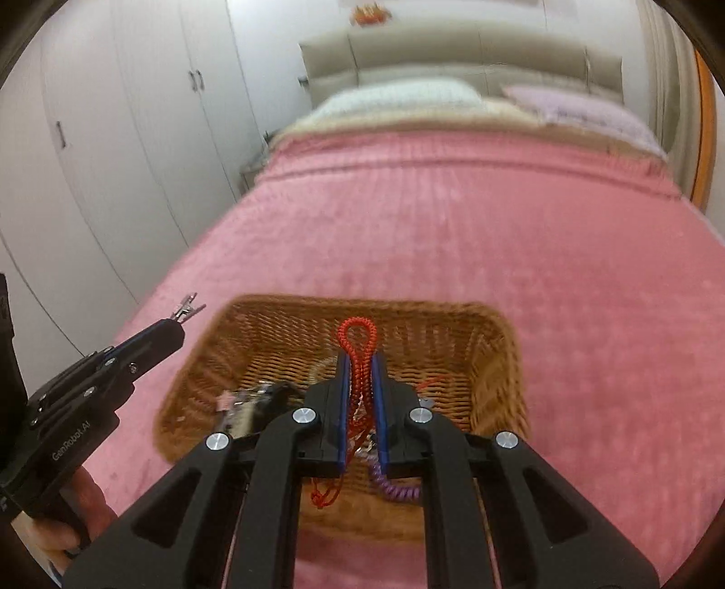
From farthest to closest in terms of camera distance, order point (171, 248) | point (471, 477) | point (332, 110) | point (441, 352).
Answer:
point (171, 248) → point (332, 110) → point (441, 352) → point (471, 477)

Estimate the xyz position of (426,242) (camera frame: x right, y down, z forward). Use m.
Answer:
(0.099, -0.079, 0.412)

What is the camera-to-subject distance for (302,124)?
918mm

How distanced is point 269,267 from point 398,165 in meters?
0.489

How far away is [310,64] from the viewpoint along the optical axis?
3.742 ft

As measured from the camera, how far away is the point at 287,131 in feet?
3.013

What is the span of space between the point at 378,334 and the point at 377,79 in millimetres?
1446

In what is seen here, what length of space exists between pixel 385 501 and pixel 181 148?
1.568 meters

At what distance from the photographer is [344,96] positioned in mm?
921

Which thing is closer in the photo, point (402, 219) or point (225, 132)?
point (402, 219)

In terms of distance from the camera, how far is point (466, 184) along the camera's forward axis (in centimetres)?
56.4

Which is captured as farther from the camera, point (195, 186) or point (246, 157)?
point (246, 157)

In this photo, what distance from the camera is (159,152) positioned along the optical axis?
93.4 centimetres

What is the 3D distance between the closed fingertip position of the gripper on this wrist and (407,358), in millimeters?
136

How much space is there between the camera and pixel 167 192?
1036 millimetres

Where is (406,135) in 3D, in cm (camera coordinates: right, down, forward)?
(15.2, -53.3, 81.9)

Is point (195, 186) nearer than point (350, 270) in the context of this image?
No

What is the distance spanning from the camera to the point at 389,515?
0.488 ft

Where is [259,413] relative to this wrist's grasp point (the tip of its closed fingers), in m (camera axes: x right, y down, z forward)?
(-0.078, 0.053, 0.059)

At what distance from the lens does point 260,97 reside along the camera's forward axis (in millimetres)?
1454

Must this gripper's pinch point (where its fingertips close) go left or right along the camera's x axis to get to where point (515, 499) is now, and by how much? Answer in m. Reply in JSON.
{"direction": "right", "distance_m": 0.037}

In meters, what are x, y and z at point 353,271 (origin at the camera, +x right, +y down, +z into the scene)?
(-0.010, -0.033, 0.389)

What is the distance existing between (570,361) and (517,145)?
2.598 ft

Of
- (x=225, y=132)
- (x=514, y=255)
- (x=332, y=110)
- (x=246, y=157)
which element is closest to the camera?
(x=514, y=255)

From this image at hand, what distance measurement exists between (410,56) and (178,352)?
61.33 inches

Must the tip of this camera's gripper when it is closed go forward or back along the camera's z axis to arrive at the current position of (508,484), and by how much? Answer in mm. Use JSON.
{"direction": "back", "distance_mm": 76}

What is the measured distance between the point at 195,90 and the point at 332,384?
5.657 ft
